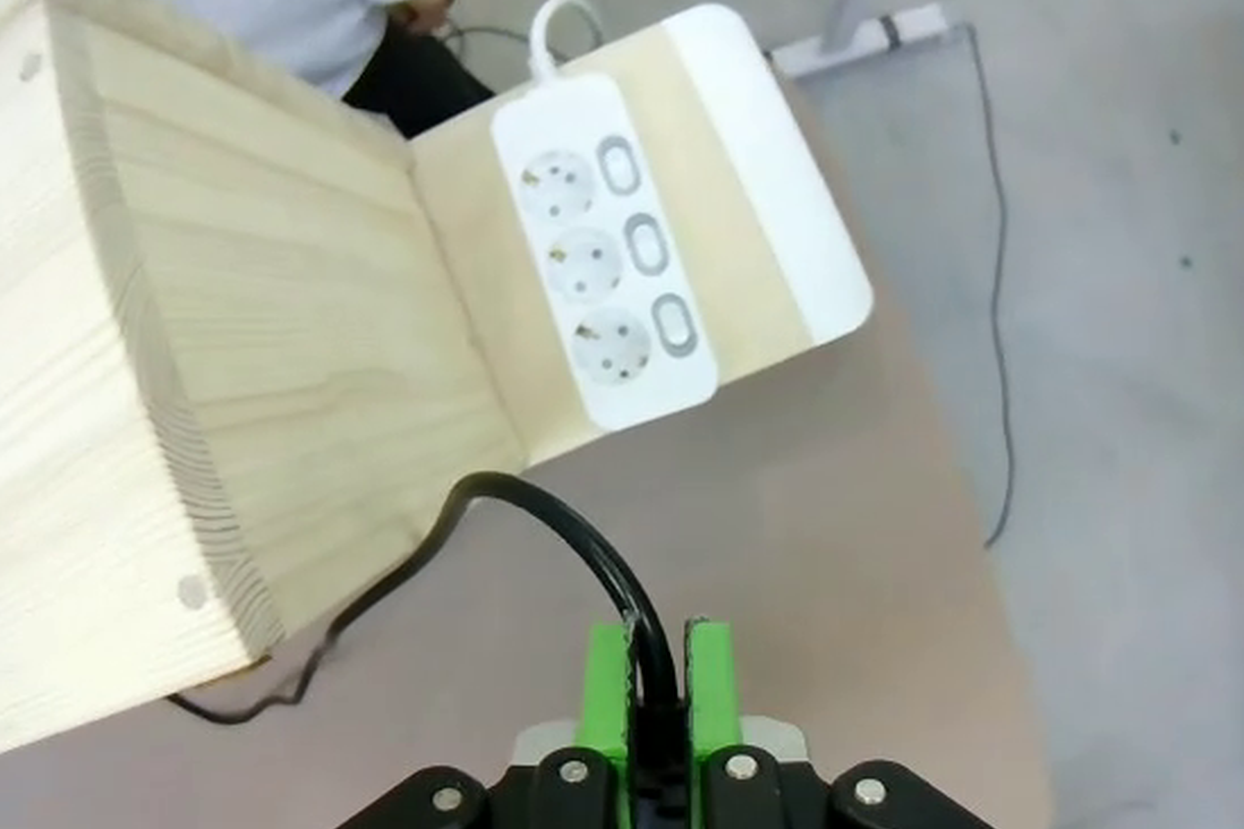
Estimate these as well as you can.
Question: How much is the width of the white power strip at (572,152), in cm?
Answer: 7 cm

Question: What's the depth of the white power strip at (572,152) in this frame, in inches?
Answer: 15 in

